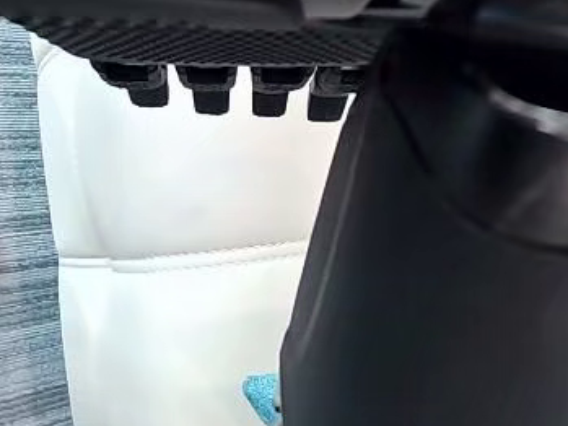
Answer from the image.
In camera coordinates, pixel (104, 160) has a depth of 31.2cm.
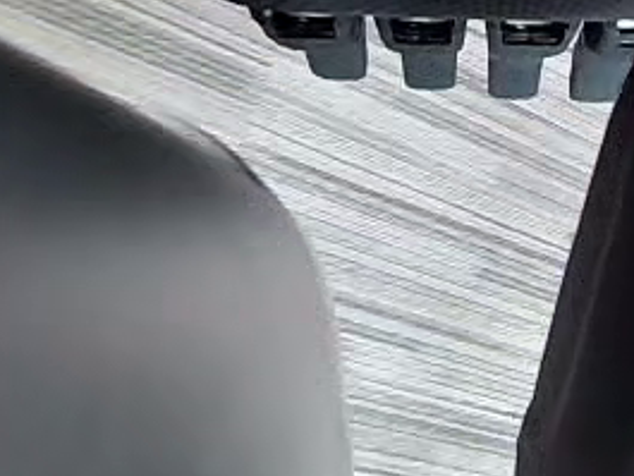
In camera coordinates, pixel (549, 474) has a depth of 6.9cm.
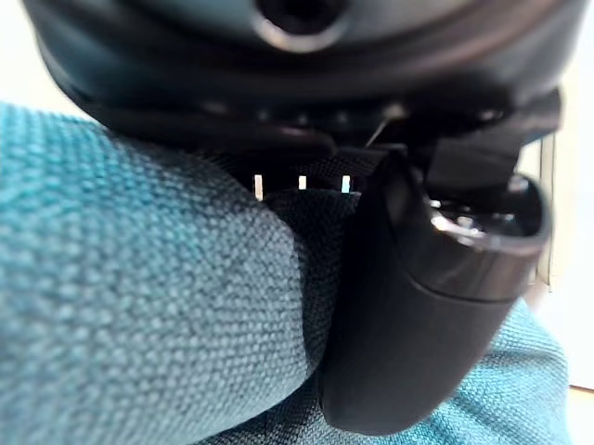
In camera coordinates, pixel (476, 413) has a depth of 9.3cm.
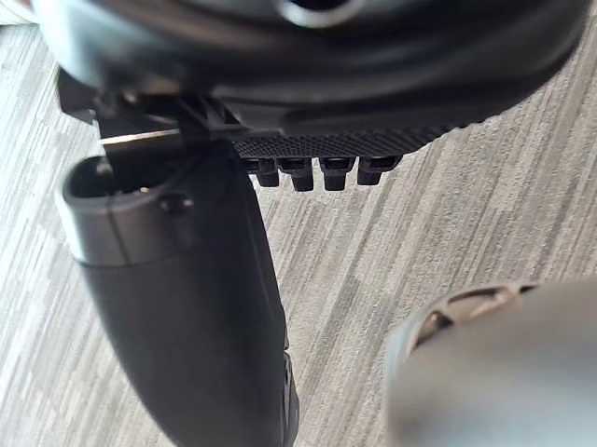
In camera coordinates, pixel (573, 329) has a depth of 17.1cm.
